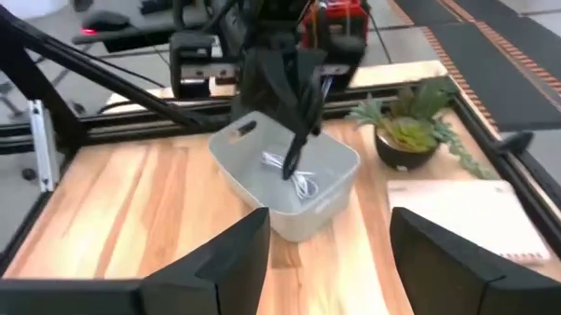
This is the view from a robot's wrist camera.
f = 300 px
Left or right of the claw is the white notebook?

right

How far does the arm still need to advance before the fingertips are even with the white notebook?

288 mm

